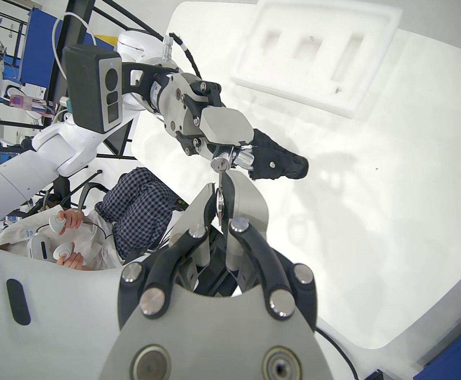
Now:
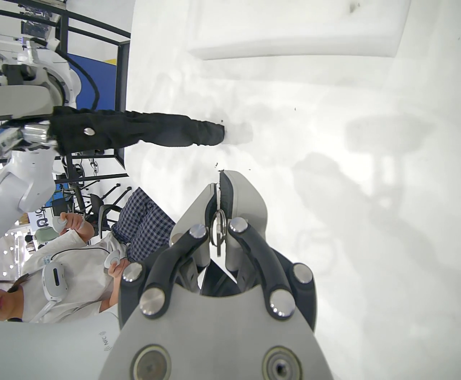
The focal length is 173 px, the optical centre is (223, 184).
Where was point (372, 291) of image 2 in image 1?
[326, 239]
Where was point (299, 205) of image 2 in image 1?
[290, 190]
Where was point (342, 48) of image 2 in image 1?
[328, 109]
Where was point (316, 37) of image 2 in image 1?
[316, 100]
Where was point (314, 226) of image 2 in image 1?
[298, 202]
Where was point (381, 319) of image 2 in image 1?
[330, 256]
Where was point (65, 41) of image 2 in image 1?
[85, 19]
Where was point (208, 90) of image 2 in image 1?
[236, 106]
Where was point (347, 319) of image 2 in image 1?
[311, 258]
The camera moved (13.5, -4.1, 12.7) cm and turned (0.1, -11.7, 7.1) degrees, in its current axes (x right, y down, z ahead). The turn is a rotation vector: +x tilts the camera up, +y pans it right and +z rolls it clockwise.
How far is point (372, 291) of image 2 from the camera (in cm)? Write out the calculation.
In image 1: (326, 239)
Lens distortion: too large to triangulate
Depth by eye ≈ 19.6 cm
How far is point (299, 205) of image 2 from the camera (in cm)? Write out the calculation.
In image 1: (290, 190)
Lens distortion: small
With the camera's turn undone = (290, 190) rotated by (-0.1, 11.7, -7.1) degrees = (335, 179)
Shift in x = 335 − 299 = 36 px
Pixels from centre = 335 − 223 = 112 px
Depth = (focal length × move right − pixels from centre × move ahead) / shift = (173 × 13.5 − 112 × 12.7) / 36 = (2335.5 − 1422.4) / 36 = 913.1 / 36 = 25.4 cm
